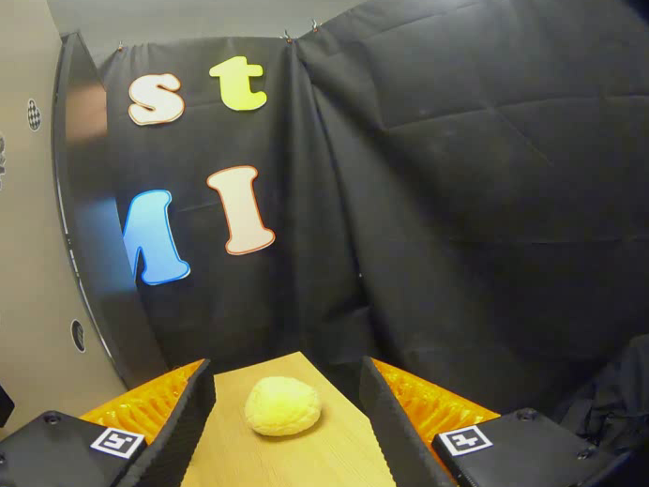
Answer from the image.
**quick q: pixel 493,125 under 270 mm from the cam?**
No.

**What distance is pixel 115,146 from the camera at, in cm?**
Around 72 cm.

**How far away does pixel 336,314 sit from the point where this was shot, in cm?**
Around 105 cm.

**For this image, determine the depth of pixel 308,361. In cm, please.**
Around 89 cm.

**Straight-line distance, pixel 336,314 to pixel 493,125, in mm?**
Around 845 mm.

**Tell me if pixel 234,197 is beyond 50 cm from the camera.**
Yes.

